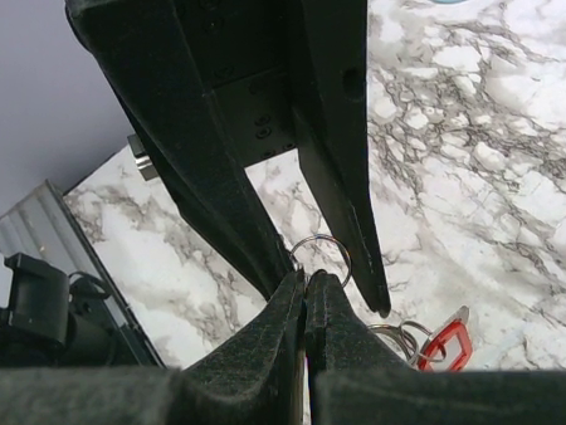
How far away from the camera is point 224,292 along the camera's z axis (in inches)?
19.79

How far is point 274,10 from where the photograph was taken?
0.470ft

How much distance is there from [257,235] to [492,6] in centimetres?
55.7

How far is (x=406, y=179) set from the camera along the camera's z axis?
49.0cm

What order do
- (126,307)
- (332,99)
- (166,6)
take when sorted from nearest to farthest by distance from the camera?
1. (166,6)
2. (332,99)
3. (126,307)

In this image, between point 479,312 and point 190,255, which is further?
point 190,255

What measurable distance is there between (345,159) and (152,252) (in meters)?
0.45

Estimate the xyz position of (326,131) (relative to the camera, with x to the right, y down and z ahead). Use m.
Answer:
(0.013, -0.024, 0.147)

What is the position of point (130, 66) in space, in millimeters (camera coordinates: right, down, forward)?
(-35, -34, 119)

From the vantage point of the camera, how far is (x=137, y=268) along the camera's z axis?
563 millimetres

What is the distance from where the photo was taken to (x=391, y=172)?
1.643 ft

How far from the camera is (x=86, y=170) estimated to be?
0.73m

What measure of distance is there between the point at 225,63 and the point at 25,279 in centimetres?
33.7

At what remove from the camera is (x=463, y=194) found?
45.8cm

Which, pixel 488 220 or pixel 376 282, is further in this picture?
pixel 488 220

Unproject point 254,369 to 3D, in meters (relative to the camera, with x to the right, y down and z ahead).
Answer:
(-0.004, 0.025, 0.079)

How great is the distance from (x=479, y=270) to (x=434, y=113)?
0.19 meters

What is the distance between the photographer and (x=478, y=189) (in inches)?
17.89

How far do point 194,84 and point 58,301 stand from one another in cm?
36.3

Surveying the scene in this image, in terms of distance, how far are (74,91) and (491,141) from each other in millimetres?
510

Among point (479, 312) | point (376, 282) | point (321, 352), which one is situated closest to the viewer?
point (321, 352)

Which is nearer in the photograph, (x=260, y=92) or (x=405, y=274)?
(x=260, y=92)

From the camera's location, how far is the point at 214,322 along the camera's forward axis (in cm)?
48.8
